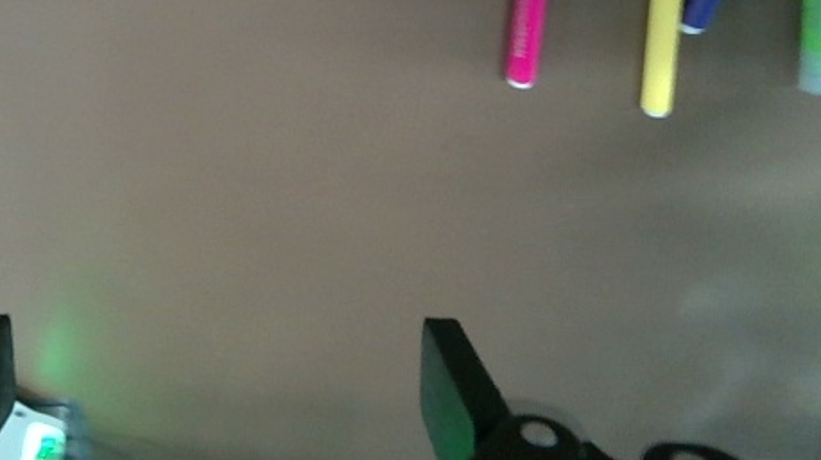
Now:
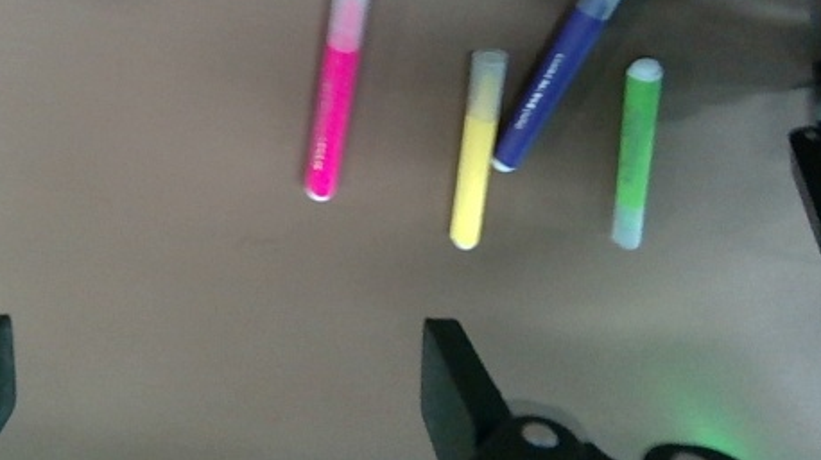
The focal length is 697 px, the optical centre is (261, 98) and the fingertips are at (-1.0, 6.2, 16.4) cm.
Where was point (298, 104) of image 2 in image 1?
out of view
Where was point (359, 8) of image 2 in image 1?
out of view
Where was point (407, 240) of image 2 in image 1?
[600, 118]
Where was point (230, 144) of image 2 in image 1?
[437, 47]
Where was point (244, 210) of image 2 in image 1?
[451, 108]
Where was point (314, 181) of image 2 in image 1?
[516, 70]
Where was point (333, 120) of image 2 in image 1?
[532, 8]
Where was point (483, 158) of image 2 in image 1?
[671, 24]
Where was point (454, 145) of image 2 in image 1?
[642, 16]
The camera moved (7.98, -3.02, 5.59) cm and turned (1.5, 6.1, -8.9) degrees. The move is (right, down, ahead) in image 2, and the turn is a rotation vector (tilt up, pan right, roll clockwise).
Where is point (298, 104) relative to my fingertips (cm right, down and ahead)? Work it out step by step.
In image 1: out of view, so can't triangulate
Depth ≈ 35.2 cm
Right of the camera = (x - centre x) · depth / focal length = (298 - 261) · 35.2 / 697 = 1.9 cm
Down from the camera = (y - centre y) · depth / focal length = (104 - 98) · 35.2 / 697 = 0.3 cm
From the fingertips = (right, down, depth) - fingertips = (1.9, 0.3, 35.2) - (-1.0, 6.2, 16.4) = (2.9, -5.9, 18.8) cm
Between the fingers? no
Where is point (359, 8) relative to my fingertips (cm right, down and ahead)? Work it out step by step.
In image 1: out of view, so can't triangulate
Depth ≈ 31.2 cm
Right of the camera = (x - centre x) · depth / focal length = (359 - 261) · 31.2 / 697 = 4.4 cm
Down from the camera = (y - centre y) · depth / focal length = (8 - 98) · 31.2 / 697 = -4.0 cm
From the fingertips = (right, down, depth) - fingertips = (4.4, -4.0, 31.2) - (-1.0, 6.2, 16.4) = (5.4, -10.2, 14.8) cm
Between the fingers? no
